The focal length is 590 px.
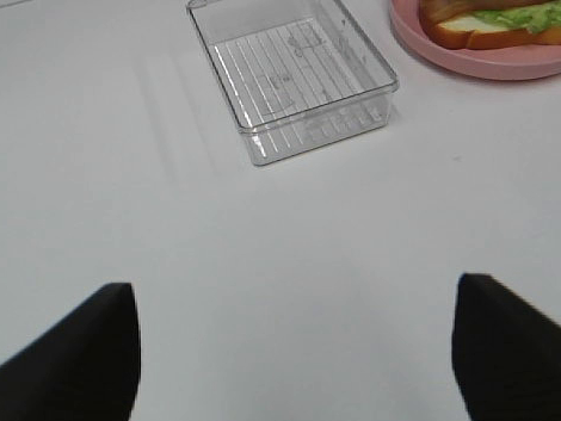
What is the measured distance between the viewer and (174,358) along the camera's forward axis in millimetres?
387

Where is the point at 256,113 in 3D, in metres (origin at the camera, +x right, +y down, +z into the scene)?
(-0.022, -0.085, 0.516)

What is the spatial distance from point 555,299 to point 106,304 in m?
0.352

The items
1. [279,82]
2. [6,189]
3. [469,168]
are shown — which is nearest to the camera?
[469,168]

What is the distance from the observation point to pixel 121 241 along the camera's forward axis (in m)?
0.446

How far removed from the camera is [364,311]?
39.3 centimetres

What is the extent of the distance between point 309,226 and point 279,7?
25.7cm

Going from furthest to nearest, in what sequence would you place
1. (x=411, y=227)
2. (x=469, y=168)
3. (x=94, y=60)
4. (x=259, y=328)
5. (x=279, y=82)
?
(x=94, y=60), (x=279, y=82), (x=469, y=168), (x=411, y=227), (x=259, y=328)

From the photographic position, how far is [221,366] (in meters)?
0.380

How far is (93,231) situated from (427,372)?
0.853 feet

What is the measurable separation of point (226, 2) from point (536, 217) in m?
0.338

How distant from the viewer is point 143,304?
412 millimetres

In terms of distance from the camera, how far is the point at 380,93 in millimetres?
454

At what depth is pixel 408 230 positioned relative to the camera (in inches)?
16.87

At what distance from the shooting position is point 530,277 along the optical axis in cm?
39.8

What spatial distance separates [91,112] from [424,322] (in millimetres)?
344

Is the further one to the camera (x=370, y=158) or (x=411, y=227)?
(x=370, y=158)

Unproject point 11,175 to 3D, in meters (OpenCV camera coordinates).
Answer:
(-0.223, -0.029, 0.495)

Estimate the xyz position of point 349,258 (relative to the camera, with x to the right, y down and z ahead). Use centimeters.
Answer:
(4.9, 3.4, 41.9)

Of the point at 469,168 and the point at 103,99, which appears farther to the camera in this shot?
the point at 103,99

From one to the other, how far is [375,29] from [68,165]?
31.6 cm

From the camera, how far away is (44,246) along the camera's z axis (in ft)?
1.475

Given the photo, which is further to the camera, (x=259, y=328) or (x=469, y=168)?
(x=469, y=168)
